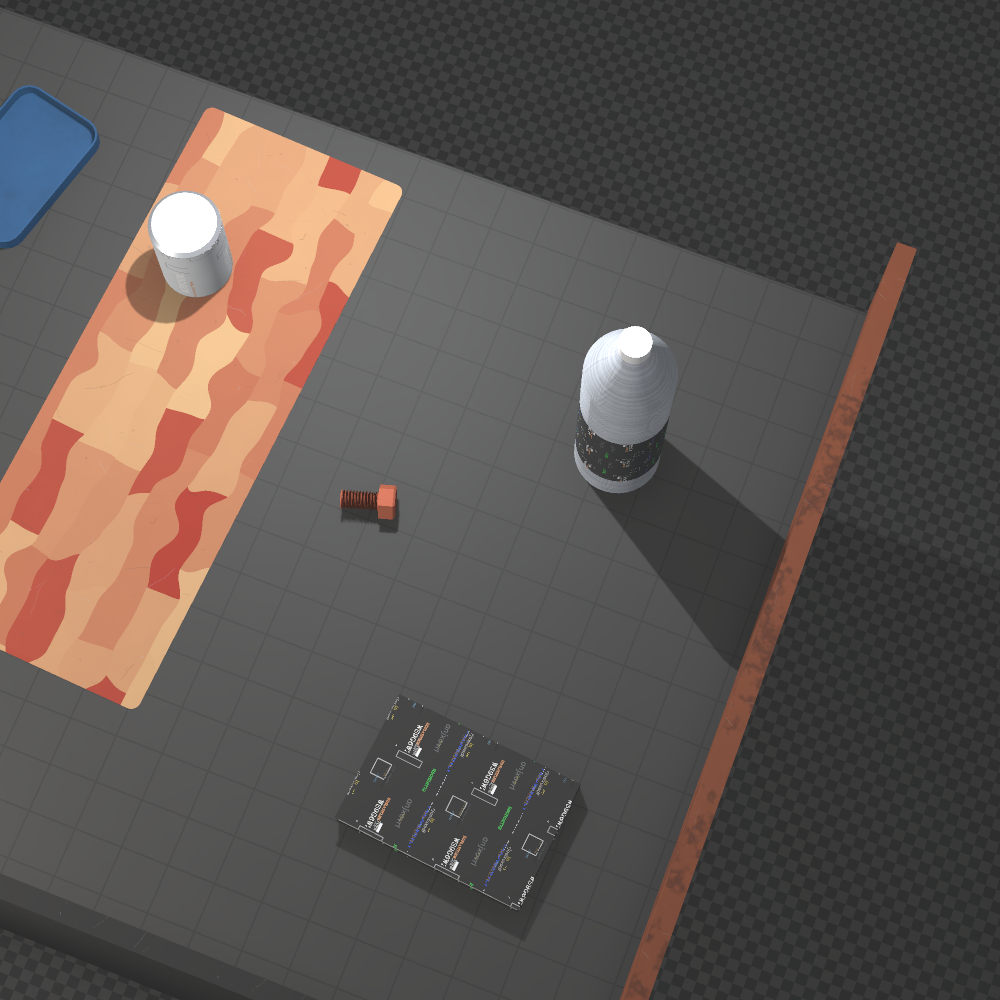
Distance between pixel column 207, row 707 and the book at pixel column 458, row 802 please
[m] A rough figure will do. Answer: 0.3
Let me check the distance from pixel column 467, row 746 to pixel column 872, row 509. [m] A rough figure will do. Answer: 1.2
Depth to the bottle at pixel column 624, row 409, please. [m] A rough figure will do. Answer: 2.0
